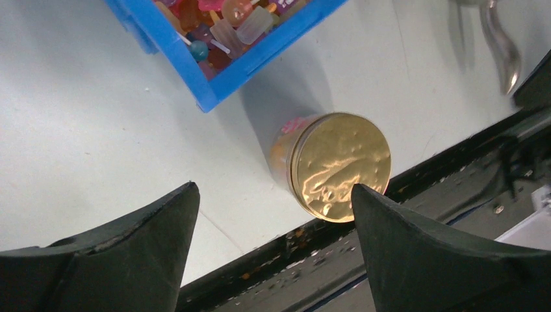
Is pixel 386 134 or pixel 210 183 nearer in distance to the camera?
pixel 210 183

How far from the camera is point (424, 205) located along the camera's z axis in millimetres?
328

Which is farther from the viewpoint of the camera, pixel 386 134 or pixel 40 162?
pixel 386 134

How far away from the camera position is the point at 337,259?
0.302 m

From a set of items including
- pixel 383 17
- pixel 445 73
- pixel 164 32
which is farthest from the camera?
pixel 445 73

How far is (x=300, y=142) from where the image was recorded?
20.5cm

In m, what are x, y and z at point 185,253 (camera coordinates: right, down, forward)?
(-0.043, 0.045, 0.130)

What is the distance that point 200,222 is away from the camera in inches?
9.99

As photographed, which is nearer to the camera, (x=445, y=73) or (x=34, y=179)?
(x=34, y=179)

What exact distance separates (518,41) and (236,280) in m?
0.437

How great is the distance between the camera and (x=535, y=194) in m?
0.382

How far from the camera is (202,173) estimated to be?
0.249m

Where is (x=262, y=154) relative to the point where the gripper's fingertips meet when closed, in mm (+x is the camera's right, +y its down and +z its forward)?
(-11, -20, 114)

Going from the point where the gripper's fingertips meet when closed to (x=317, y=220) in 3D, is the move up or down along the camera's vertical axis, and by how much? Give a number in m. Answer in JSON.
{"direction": "down", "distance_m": 0.050}

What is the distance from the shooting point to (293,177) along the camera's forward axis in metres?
0.206

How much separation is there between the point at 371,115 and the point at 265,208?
0.480 feet

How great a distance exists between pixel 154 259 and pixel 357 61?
0.845 ft

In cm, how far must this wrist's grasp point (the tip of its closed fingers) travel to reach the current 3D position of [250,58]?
9.8

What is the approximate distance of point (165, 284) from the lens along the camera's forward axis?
10.6 cm

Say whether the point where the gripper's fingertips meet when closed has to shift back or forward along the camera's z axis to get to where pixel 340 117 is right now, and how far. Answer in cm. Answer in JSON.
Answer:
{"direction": "forward", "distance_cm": 5.6}

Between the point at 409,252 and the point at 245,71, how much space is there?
0.505ft

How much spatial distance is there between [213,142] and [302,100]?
0.093 m

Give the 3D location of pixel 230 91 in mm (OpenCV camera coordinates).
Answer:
(-32, -45, 192)

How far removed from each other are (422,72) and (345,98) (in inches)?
3.94

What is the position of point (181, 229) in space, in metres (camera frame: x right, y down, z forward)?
(-0.042, 0.032, 0.123)

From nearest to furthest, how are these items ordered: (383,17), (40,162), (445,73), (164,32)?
(164,32)
(40,162)
(383,17)
(445,73)

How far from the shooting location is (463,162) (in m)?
0.341
